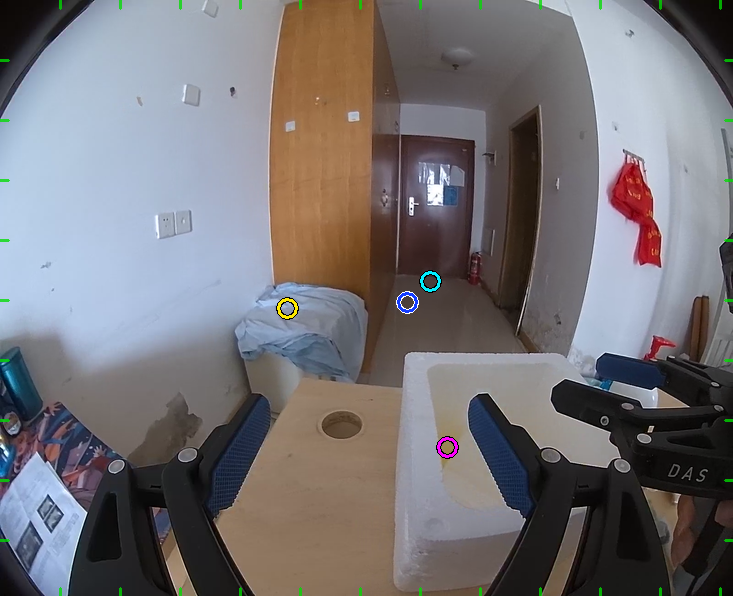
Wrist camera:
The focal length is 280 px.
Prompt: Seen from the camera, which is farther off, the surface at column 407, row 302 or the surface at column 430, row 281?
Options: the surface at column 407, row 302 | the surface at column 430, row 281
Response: the surface at column 430, row 281

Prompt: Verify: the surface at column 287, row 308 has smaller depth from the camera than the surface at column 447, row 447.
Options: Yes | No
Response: No

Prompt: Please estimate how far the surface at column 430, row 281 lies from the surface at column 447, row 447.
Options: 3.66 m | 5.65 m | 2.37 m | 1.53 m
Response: 3.66 m

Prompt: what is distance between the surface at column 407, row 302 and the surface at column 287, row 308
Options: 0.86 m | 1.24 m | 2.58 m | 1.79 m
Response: 1.79 m

